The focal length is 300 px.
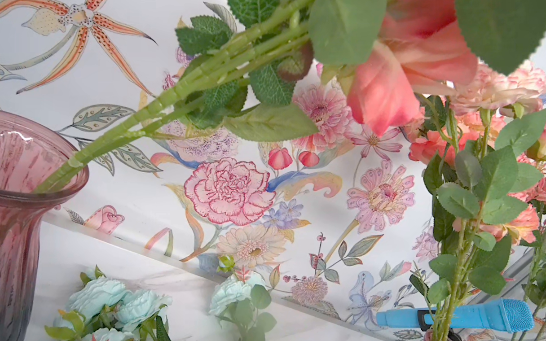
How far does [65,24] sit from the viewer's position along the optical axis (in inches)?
15.02

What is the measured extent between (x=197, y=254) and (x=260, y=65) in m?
0.48

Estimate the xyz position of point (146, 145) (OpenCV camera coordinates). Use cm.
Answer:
(-19.8, -3.5, 46.4)

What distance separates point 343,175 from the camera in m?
0.57

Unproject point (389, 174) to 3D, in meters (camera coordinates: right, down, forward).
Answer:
(0.219, 0.010, 0.592)

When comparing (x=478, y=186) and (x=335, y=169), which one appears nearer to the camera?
(x=478, y=186)

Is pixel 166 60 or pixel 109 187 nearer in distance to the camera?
pixel 166 60

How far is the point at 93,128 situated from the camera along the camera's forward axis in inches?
17.15

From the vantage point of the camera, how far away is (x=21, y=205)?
18.3 centimetres

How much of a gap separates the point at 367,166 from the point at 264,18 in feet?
1.53

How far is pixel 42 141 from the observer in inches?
9.52

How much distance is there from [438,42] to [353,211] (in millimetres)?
486

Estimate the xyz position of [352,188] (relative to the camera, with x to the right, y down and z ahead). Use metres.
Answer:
(0.149, 0.034, 0.587)

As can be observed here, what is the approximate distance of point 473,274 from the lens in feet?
1.15

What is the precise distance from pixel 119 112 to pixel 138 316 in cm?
26.9

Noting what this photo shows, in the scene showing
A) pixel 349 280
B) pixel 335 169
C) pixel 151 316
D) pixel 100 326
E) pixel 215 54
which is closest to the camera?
pixel 215 54

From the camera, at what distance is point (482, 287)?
0.34 meters

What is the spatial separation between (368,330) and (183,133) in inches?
26.28

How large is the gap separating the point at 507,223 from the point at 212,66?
331mm

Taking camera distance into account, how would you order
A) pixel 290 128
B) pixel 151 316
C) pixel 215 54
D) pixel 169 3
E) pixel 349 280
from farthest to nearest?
1. pixel 349 280
2. pixel 169 3
3. pixel 151 316
4. pixel 290 128
5. pixel 215 54

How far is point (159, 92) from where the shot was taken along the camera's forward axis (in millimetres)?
439

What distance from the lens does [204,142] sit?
48.2 centimetres

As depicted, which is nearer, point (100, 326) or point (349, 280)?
point (100, 326)
